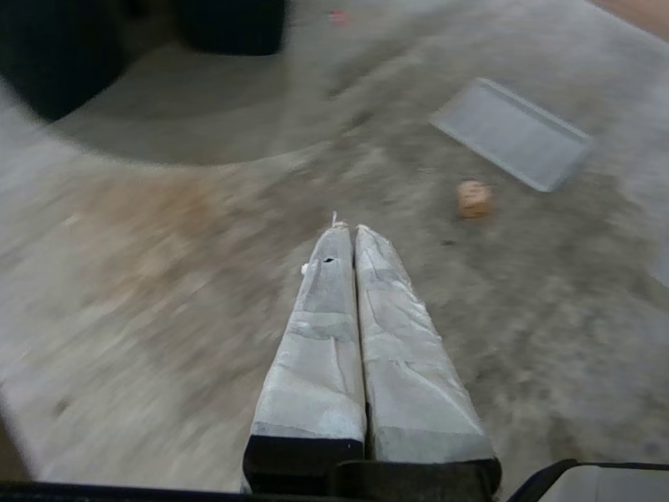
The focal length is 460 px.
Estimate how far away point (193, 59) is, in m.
1.07
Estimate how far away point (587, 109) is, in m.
0.98
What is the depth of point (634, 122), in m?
0.96
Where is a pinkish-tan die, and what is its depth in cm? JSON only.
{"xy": [473, 192], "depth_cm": 81.4}
